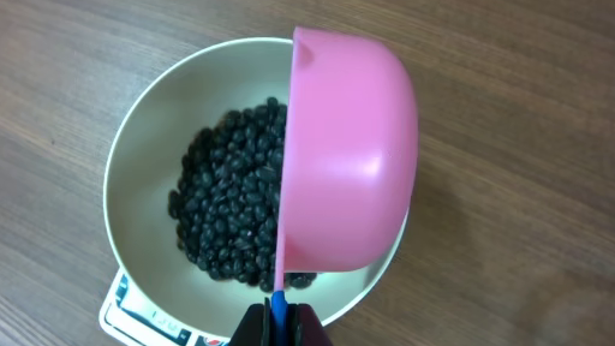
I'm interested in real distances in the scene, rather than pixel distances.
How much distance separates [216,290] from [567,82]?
0.995ft

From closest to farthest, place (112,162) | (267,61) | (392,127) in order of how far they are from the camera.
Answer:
(392,127) → (112,162) → (267,61)

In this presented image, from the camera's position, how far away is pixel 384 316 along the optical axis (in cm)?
28.4

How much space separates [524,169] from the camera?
0.300 m

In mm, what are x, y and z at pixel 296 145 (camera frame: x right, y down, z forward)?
(-3, -6, 87)

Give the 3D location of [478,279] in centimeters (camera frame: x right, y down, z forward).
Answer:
(12.2, 7.6, 28.5)

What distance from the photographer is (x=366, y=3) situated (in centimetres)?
34.1

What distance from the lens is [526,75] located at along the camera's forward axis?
0.317 m

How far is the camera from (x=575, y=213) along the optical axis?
291 mm

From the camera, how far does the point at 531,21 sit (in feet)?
1.071

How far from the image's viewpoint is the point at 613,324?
273 millimetres

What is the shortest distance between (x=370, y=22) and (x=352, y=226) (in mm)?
287

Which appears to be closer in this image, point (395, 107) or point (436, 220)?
point (395, 107)

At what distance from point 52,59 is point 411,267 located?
370 mm

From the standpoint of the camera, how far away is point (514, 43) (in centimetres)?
32.3

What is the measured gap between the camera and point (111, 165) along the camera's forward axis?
0.699ft

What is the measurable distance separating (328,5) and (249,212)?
0.669ft

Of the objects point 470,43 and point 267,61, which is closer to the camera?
point 267,61

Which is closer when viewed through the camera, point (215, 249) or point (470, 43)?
point (215, 249)

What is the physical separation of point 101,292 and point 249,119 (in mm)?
187

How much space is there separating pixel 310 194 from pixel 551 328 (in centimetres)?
27.2

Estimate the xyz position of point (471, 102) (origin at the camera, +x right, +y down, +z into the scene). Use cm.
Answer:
(12.8, -5.5, 31.5)

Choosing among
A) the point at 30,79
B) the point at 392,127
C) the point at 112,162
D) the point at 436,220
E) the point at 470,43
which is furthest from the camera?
the point at 30,79
